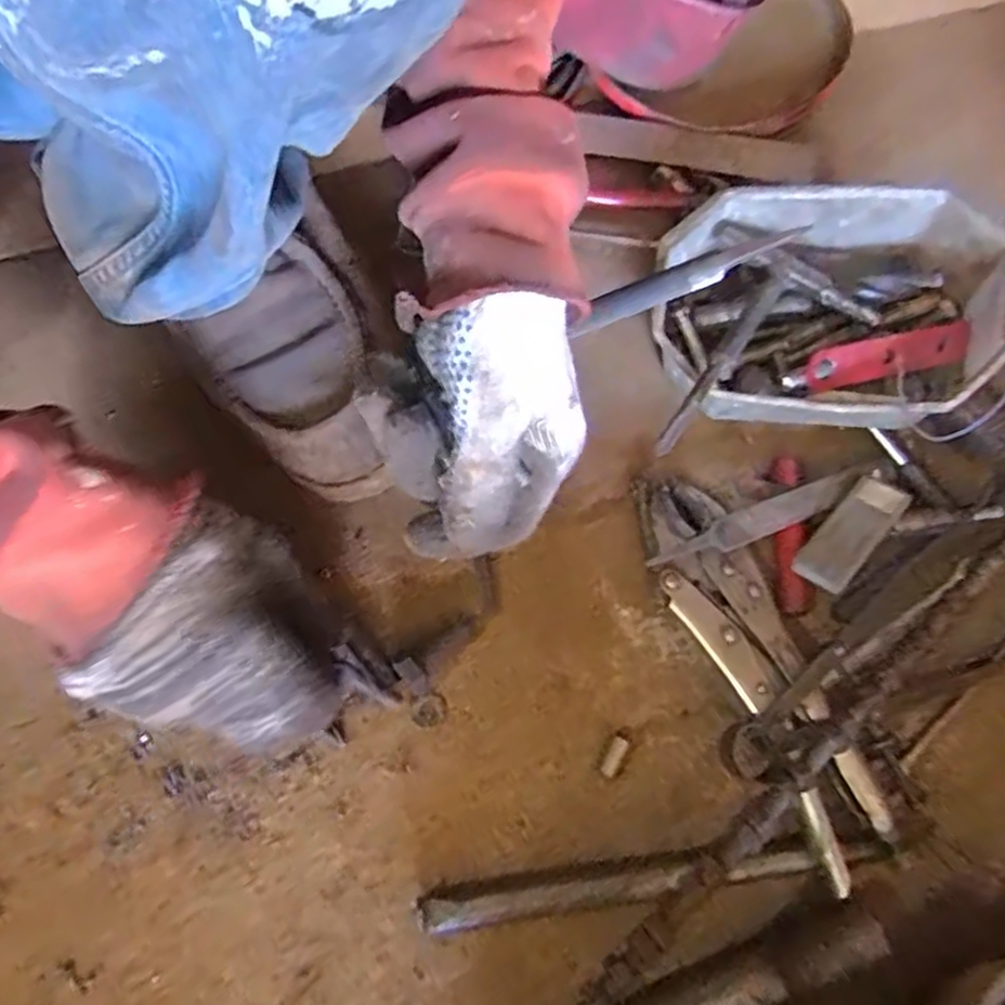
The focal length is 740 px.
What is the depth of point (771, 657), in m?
0.38
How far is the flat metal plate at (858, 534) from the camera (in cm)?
40.8
